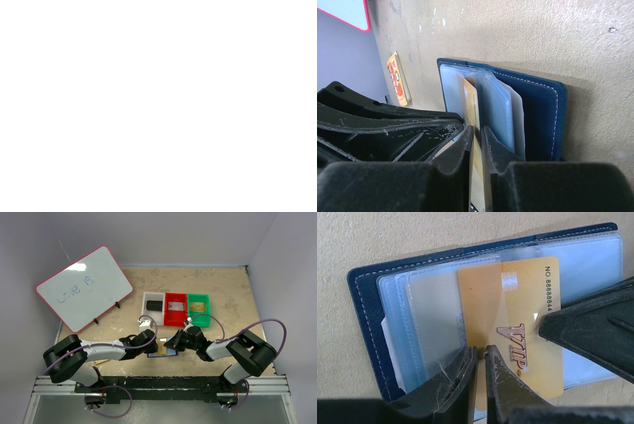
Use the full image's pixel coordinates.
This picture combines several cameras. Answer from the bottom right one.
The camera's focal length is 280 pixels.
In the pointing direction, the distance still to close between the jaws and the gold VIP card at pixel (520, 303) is 0.8 inches.
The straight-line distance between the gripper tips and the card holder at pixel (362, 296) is 2.5 inches.
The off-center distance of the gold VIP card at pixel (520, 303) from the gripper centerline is 0.9 inches right.
